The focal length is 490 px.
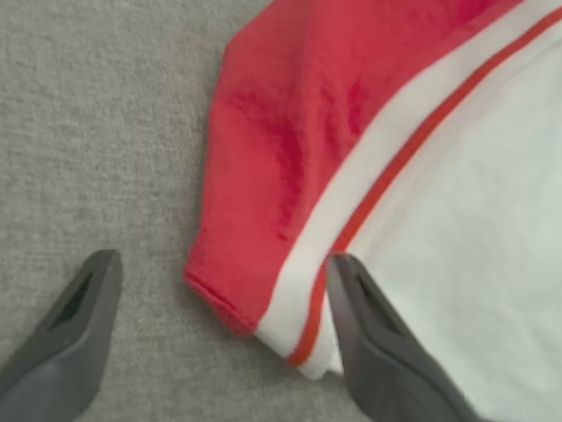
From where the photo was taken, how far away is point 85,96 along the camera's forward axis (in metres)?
0.11

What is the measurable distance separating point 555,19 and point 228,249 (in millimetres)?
108

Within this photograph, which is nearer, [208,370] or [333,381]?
[208,370]

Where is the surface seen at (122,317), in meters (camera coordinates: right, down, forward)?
(-0.031, 0.021, 0.091)

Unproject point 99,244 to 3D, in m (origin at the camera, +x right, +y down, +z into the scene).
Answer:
(-0.037, 0.007, 0.095)

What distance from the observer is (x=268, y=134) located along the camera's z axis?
0.12 m

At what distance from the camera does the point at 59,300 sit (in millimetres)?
81

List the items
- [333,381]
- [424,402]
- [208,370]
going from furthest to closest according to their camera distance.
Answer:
[333,381] → [208,370] → [424,402]

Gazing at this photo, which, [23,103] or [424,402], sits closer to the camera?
[424,402]

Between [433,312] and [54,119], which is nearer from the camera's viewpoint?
[54,119]

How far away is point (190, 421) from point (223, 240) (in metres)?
0.04

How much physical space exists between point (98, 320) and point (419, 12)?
0.12m

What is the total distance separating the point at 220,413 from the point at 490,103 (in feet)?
0.33

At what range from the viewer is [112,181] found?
0.346 feet

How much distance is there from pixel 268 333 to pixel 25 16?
0.09m

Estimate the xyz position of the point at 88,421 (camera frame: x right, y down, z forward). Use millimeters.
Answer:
(-33, 36, 78)

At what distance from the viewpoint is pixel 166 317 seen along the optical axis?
0.321ft

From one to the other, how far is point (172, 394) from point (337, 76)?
86 mm

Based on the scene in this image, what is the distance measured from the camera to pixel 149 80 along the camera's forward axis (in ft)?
0.43

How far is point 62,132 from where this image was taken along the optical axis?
10.3 cm

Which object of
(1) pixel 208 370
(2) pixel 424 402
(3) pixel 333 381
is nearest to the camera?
(2) pixel 424 402

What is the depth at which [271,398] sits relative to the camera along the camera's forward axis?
10.7 centimetres

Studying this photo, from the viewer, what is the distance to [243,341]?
10.8cm
